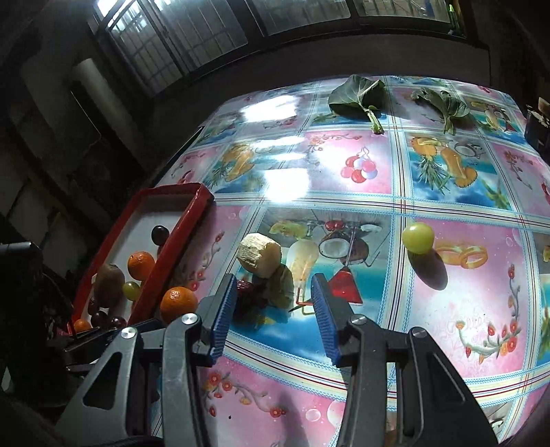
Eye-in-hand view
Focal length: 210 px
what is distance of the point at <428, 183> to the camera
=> Close to 0.160 meters.
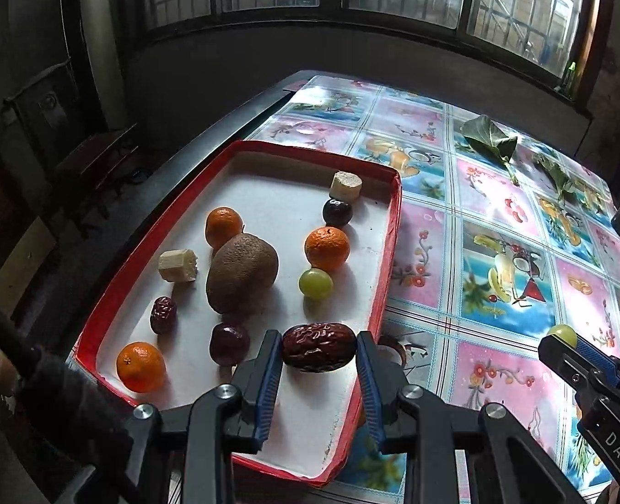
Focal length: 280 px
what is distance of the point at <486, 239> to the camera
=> Close to 0.262 meters.
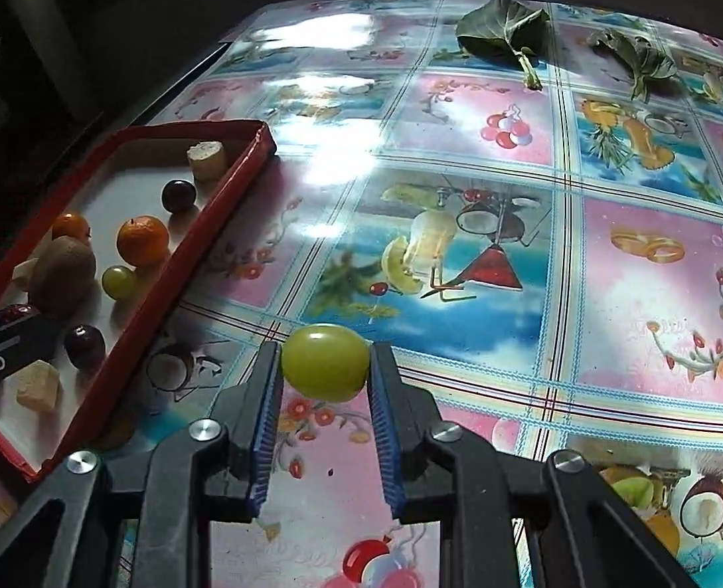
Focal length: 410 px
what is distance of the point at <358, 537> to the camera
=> Close to 0.145 meters.
